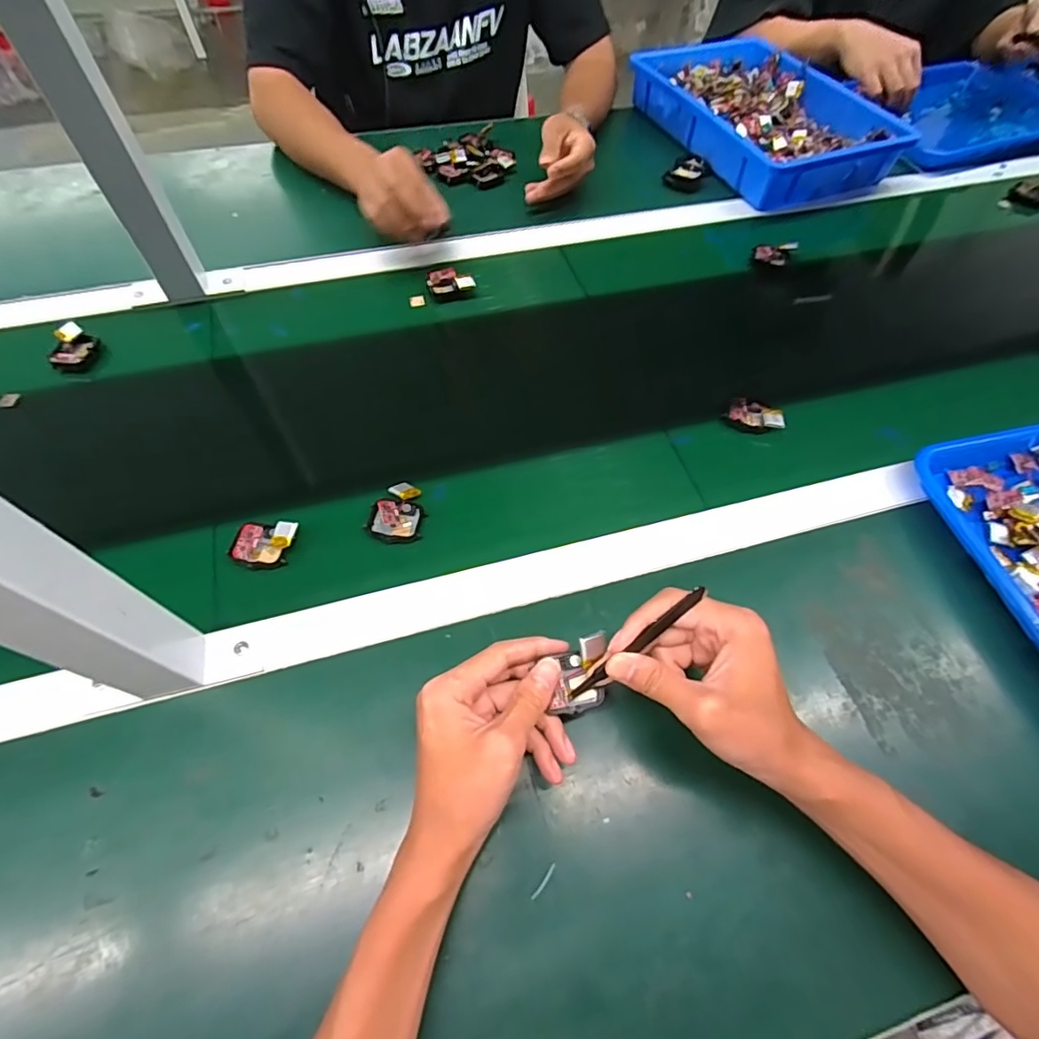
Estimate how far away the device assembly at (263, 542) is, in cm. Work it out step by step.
Edges: (233, 542), (294, 542)
Physical span ≈ 5.0 cm
Span in the image = 294 − 233 = 61 px
Focal length ≈ 530 px
Distance from the camera = focal length × physical span / span in the image = 530 × 5.0 / 61 = 43.4 cm
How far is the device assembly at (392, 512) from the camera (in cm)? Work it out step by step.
Edges: (399, 483), (399, 543)
Physical span ≈ 5.1 cm
Span in the image = 543 − 483 = 60 px
Distance from the camera = focal length × physical span / span in the image = 530 × 5.1 / 60 = 45.0 cm
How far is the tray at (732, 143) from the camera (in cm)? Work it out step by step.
Edges: (633, 54), (867, 191)
Physical span ≈ 40.5 cm
Span in the image = √((867 − 633)² + (191 − 54)²) = 271 px
Distance from the camera = focal length × physical span / span in the image = 530 × 40.5 / 271 = 79.2 cm
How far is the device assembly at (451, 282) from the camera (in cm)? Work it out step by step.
Edges: (426, 285), (477, 285)
Physical span ≈ 5.8 cm
Span in the image = 477 − 426 = 51 px
Distance from the camera = focal length × physical span / span in the image = 530 × 5.8 / 51 = 60.3 cm
